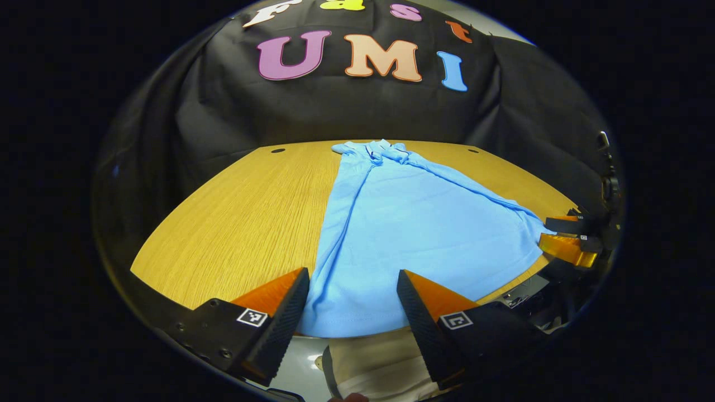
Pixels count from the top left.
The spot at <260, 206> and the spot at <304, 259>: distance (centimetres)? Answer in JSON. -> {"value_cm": 14.2}
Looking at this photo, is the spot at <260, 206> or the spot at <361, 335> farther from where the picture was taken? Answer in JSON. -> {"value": "spot at <260, 206>"}
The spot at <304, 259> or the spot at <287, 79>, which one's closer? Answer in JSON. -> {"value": "spot at <304, 259>"}
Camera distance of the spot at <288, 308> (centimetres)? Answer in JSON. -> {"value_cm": 8.6}
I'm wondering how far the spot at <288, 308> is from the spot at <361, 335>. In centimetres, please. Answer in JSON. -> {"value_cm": 5.9}
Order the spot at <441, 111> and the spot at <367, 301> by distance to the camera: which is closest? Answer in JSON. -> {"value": "spot at <367, 301>"}
